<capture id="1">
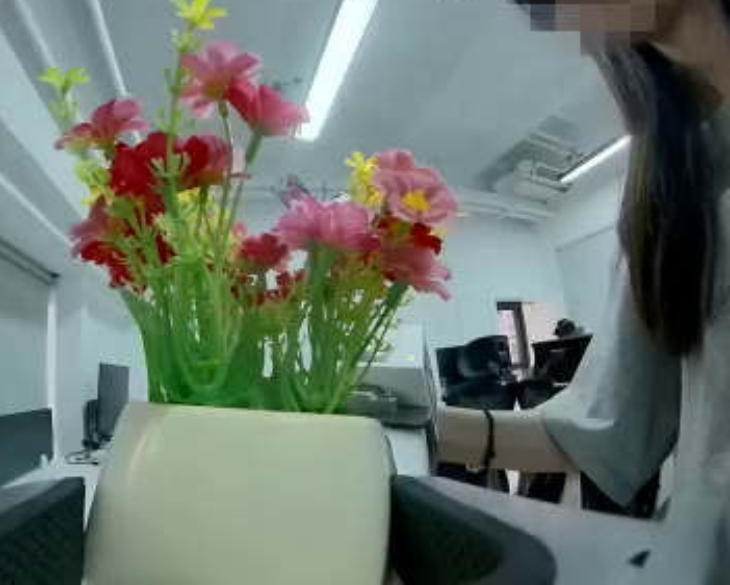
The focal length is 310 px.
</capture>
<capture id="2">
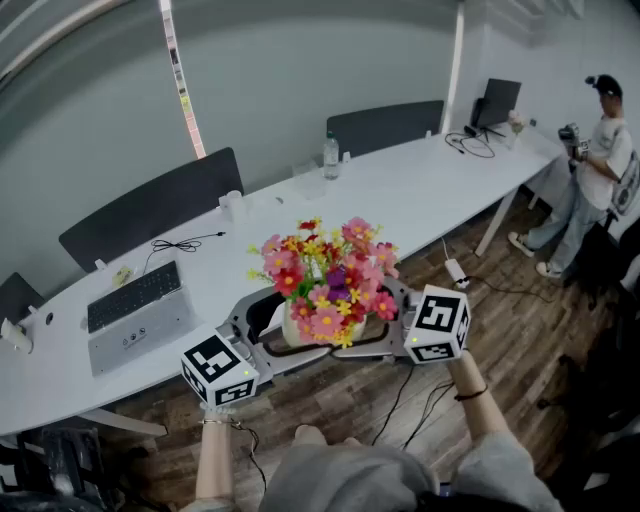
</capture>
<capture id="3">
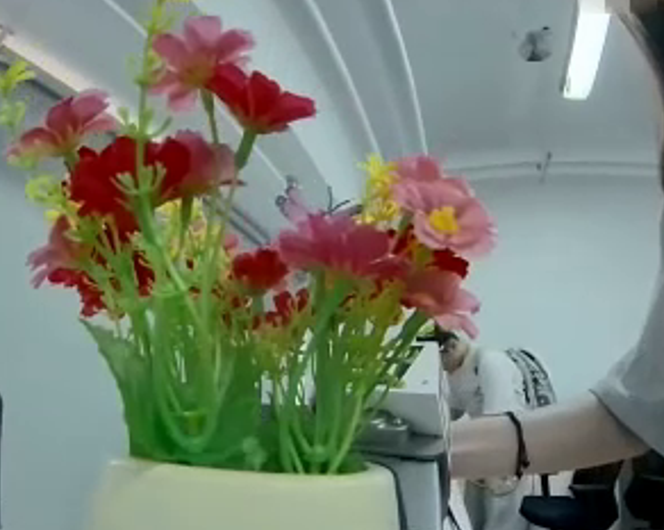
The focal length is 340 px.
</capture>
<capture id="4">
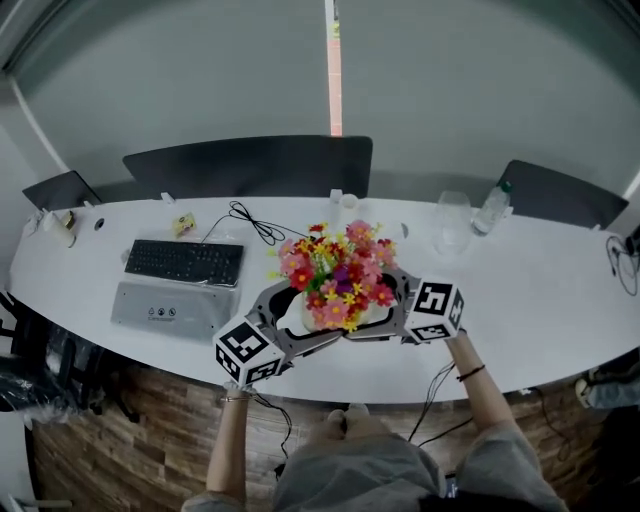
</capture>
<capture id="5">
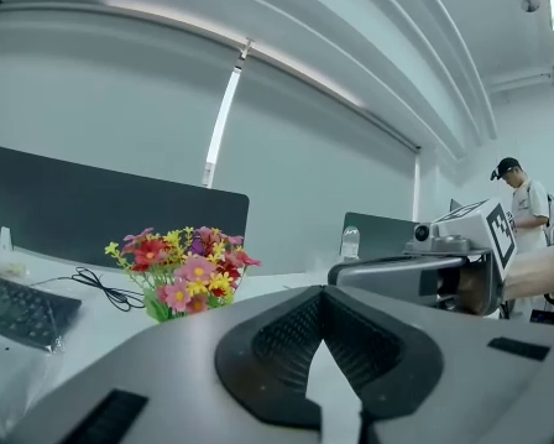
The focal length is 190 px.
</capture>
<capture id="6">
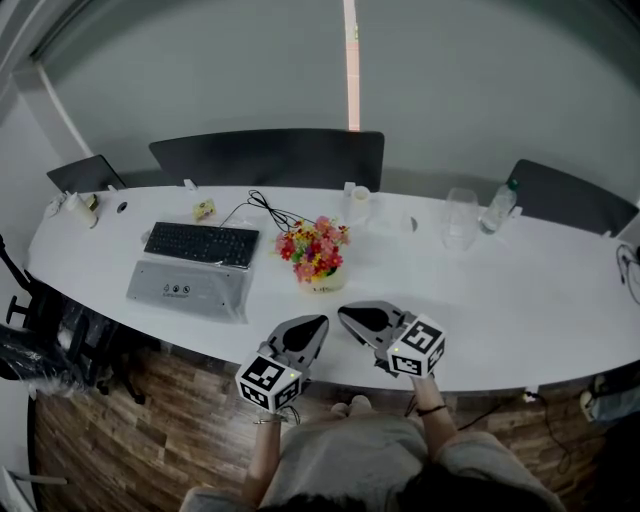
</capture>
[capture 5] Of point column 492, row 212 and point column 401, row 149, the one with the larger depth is point column 401, row 149.
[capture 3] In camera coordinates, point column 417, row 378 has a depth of 0.189 meters.
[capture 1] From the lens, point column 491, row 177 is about 3.551 meters away.
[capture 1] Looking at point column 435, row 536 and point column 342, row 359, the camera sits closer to point column 435, row 536.
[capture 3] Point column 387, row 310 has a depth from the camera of 0.091 meters.
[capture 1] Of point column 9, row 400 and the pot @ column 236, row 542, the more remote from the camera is point column 9, row 400.
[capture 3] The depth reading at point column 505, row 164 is 2.638 meters.
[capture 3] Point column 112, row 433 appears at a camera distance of 0.665 meters.
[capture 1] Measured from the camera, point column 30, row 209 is 0.797 meters away.
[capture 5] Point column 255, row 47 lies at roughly 0.723 meters from the camera.
